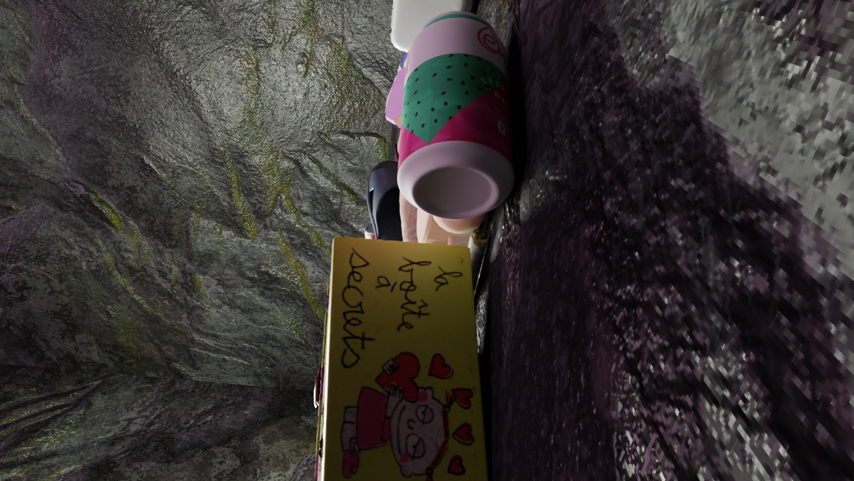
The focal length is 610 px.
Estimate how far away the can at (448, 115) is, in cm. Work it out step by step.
Edge pixels: (455, 13), (455, 218)
Actual span ~ 16.7 cm
Apparent span = 218 - 13 = 205 px
Distance = focal length * actual span / apparent span = 610 * 16.7 / 205 = 49.7 cm
